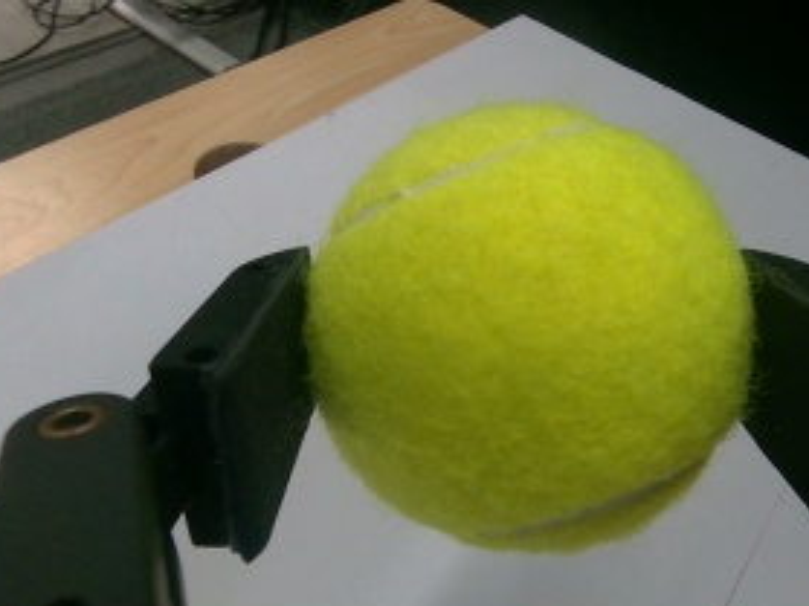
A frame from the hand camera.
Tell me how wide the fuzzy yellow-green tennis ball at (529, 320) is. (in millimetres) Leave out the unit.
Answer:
67
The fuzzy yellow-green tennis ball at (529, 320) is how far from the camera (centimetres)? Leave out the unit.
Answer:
8.1
